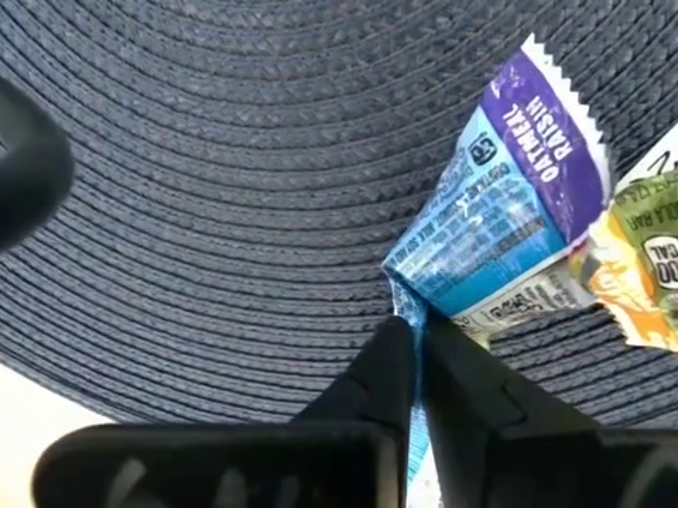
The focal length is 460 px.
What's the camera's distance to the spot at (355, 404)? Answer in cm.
6.5 centimeters.
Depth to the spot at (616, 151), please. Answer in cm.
9.2 centimeters.
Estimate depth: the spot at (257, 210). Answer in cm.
11.6 centimeters.
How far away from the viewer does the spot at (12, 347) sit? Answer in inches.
6.0 inches.
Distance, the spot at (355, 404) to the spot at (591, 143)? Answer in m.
0.061 meters.
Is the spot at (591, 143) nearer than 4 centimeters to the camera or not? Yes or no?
No.
